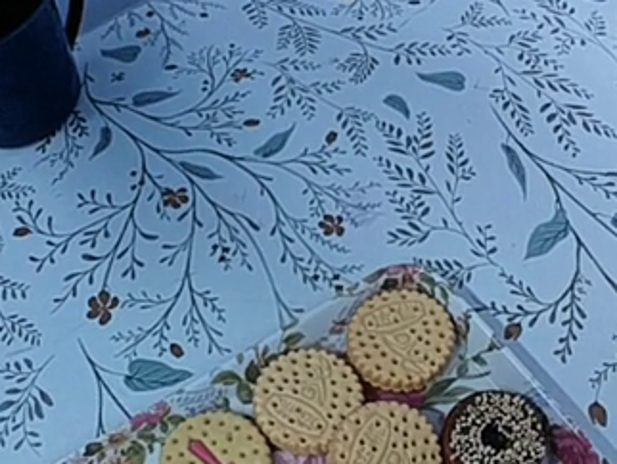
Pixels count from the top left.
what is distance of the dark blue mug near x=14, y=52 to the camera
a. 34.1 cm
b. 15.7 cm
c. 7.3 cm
a. 34.1 cm
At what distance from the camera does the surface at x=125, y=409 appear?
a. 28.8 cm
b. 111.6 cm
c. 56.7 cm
a. 28.8 cm
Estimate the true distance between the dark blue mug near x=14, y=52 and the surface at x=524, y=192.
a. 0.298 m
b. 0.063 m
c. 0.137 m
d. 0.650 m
a. 0.298 m
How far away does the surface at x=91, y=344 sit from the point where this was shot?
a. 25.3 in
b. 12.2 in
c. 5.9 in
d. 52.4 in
b. 12.2 in
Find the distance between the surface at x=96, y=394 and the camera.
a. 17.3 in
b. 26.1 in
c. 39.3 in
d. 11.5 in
d. 11.5 in
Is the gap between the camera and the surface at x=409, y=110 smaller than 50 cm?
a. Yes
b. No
a. Yes
